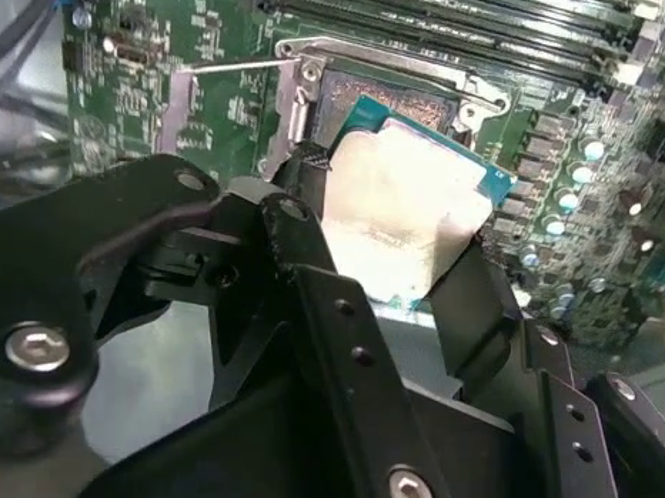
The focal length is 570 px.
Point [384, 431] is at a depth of 67 mm.
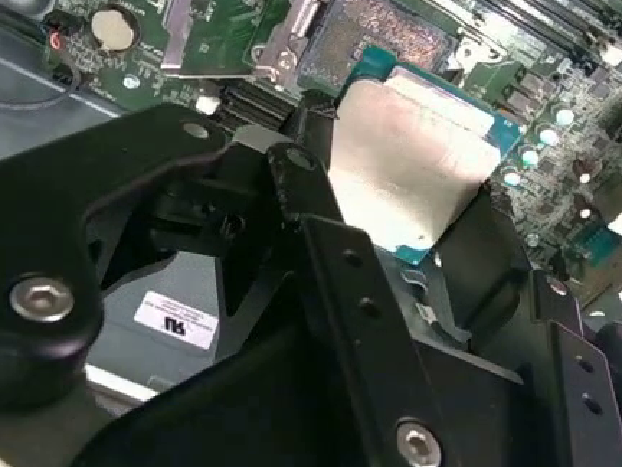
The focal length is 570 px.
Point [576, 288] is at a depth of 298 mm.
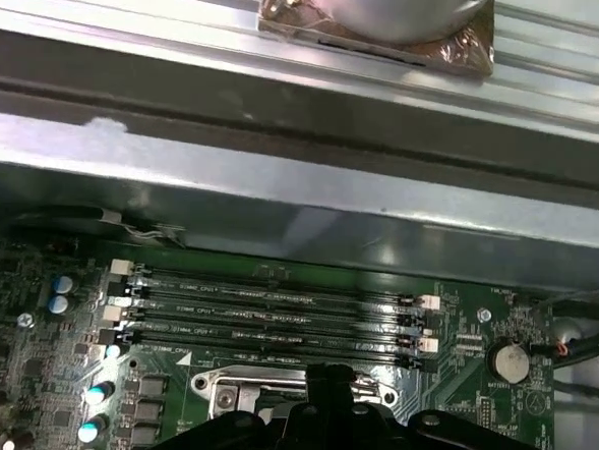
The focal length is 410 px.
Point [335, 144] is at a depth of 62 mm.
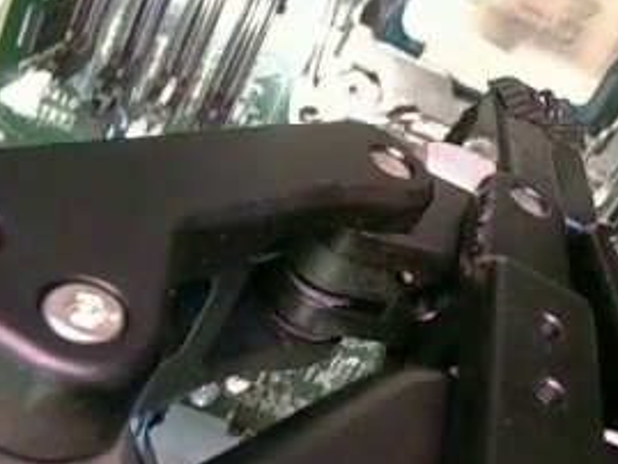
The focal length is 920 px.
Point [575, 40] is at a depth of 176 mm.
